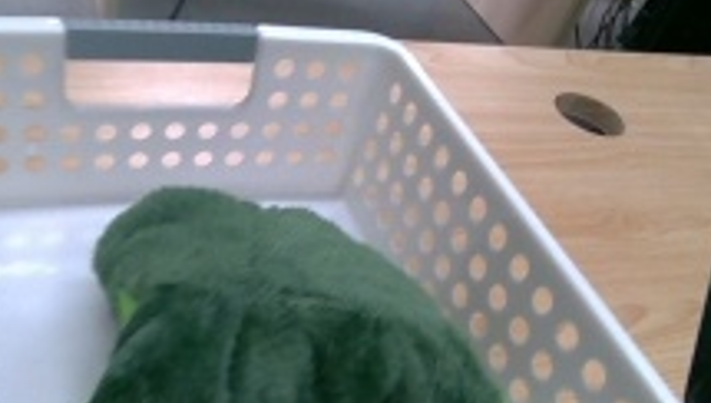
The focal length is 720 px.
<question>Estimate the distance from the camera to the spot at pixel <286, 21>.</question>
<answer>1.884 metres</answer>
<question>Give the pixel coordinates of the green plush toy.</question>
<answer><276, 371></answer>
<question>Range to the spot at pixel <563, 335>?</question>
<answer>0.237 metres</answer>
